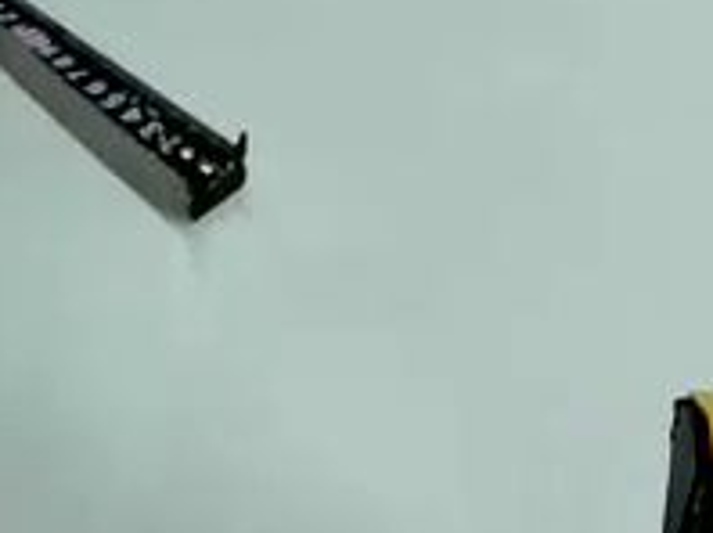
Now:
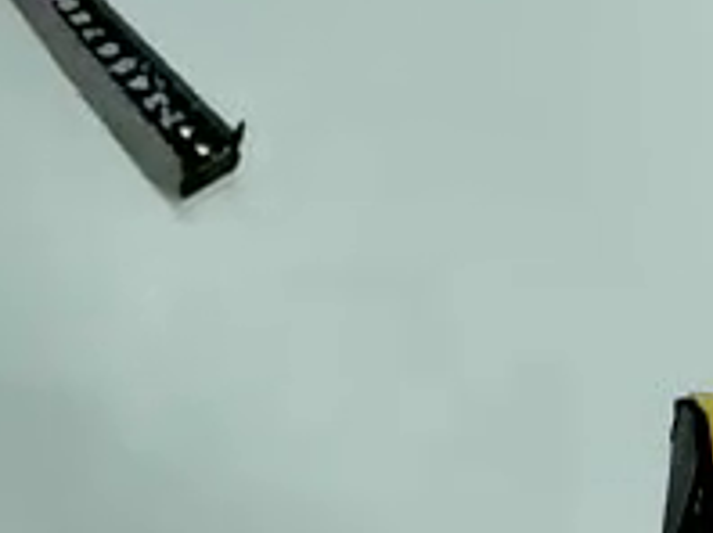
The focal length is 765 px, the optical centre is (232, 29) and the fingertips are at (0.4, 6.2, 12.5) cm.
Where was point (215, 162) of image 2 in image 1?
[222, 179]
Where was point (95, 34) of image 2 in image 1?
[80, 75]
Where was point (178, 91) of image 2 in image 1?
[173, 117]
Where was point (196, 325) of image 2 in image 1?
[218, 342]
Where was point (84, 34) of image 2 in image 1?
[69, 76]
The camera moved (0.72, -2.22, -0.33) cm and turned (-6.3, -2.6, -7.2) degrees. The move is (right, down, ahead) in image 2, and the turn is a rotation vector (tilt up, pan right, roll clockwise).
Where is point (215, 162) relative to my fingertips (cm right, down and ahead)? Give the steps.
In image 1: (222, 179)
Lens distortion: small
Without the rotation = (222, 179) rotated by (6.3, 2.6, 7.2) degrees = (243, 93)
Shift in y = 93 - 162 = -69 px
Pixels from centre = 93 - 29 = 64 px
Depth = (focal length * move down - pixels from centre * move ahead) / shift = (765 * (-2.22) - 64 * (-0.33)) / (-69) = (-1698.3 - (-21.12)) / (-69) = -1677.18 / (-69) = 24.3 cm
Right of the camera = (x - centre x) * depth / focal length = (215 - 232) * 24.3 / 765 = -0.5 cm
Down from the camera = (y - centre y) * depth / focal length = (162 - 29) * 24.3 / 765 = 4.2 cm
Offset = (right, down, depth) - fingertips = (-0.5, 4.2, 24.3) - (0.4, 6.2, 12.5) = (-0.9, -2.0, 11.8) cm
Between the fingers? no
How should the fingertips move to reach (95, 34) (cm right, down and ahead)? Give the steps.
In image 1: (80, 75)
Lens distortion: small
Without the rotation = (80, 75) rotated by (6.3, 2.6, 7.2) degrees = (116, -26)
Shift in y = -26 - 34 = -60 px
Pixels from centre = -26 - 29 = -55 px
Depth = (focal length * move down - pixels from centre * move ahead) / shift = (765 * (-2.22) - (-55) * (-0.33)) / (-60) = (-1698.3 - 18.15) / (-60) = -1716.45 / (-60) = 28.6 cm
Right of the camera = (x - centre x) * depth / focal length = (95 - 232) * 28.6 / 765 = -5.1 cm
Down from the camera = (y - centre y) * depth / focal length = (34 - 29) * 28.6 / 765 = 0.2 cm
Offset = (right, down, depth) - fingertips = (-5.1, 0.2, 28.6) - (0.4, 6.2, 12.5) = (-5.5, -6.0, 16.1) cm
Between the fingers? no
